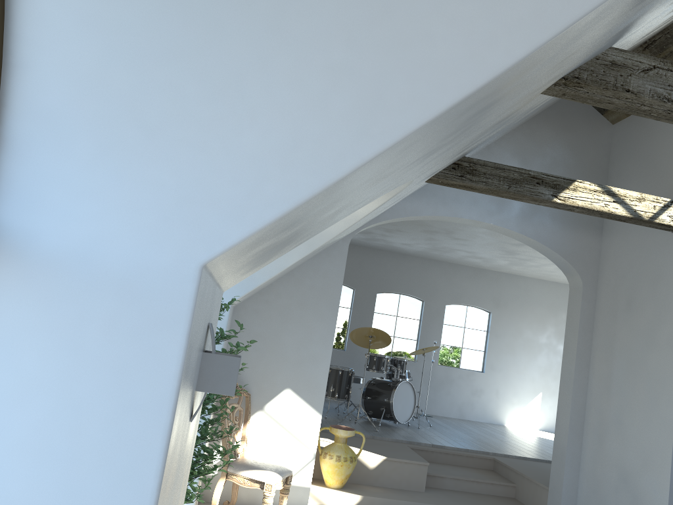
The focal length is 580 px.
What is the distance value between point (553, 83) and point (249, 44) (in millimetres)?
2017

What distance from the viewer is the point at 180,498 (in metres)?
2.16

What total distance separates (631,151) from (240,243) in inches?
231

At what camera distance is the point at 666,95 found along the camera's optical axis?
2925mm

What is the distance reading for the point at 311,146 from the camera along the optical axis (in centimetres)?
138

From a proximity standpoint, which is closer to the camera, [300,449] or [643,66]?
[643,66]

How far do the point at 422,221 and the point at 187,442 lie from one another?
6.52 metres

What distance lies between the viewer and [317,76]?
1332 millimetres

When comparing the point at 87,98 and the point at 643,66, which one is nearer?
the point at 87,98

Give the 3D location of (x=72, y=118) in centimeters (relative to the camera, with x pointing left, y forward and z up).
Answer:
(59, 131, 30)

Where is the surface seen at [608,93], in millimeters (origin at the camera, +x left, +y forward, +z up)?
(-1361, 2912, 793)

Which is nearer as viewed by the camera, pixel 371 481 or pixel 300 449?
pixel 300 449

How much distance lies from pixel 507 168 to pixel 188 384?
3.96m

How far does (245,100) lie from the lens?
134 cm

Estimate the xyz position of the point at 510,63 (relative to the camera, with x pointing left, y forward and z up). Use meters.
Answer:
(-0.40, 1.34, 0.44)

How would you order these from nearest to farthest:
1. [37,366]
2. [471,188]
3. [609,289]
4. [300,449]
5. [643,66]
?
1. [37,366]
2. [643,66]
3. [471,188]
4. [300,449]
5. [609,289]

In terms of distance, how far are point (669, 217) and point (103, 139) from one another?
200 inches

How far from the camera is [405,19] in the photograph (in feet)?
4.23

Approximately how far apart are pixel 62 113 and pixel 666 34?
215 inches

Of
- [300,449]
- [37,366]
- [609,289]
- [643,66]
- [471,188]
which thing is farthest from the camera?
[609,289]

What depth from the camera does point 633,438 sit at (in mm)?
5299

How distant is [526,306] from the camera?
11609 mm

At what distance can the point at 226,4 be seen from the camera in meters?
1.26
